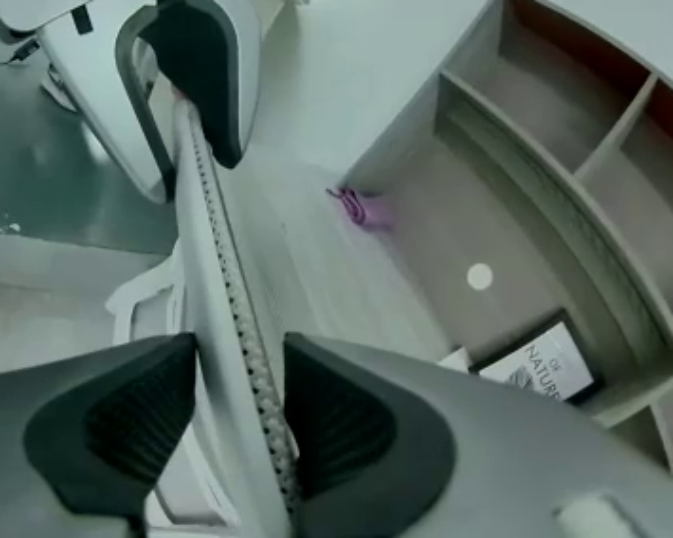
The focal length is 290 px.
How far from the camera would you say the spot at pixel (74,298) is? In mm, please. 684
Depth to the spot at pixel (131,305), please. In mm, please. 469
Who is nearer to the camera, the spot at pixel (50,33) or the spot at pixel (450,285)? spot at pixel (50,33)
what is distance of the spot at pixel (342,23) to the camera
In mm, please. 752
Tell me the distance from the viewpoint to the spot at pixel (135,14). In mm, please. 59
distance from camera to the spot at pixel (467,222)? In mm, please. 595
